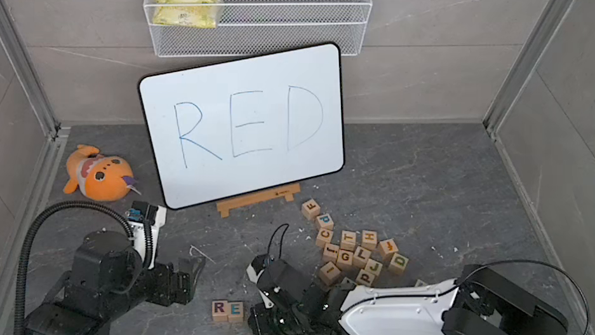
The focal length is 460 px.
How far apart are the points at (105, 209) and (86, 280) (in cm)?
10.9
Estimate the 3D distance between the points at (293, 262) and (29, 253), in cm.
56.5
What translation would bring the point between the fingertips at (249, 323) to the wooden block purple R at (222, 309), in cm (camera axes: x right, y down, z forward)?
-5.1, -2.7, -0.3
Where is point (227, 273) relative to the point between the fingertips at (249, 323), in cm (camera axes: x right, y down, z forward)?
-4.6, -7.7, 7.4
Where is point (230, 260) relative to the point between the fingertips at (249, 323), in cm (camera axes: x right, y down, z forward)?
-3.9, -10.1, 9.6
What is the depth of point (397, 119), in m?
1.270
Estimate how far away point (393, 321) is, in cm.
57.0
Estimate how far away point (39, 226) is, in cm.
56.8
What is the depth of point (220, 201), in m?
1.009
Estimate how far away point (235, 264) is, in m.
0.973
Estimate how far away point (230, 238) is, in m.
1.020
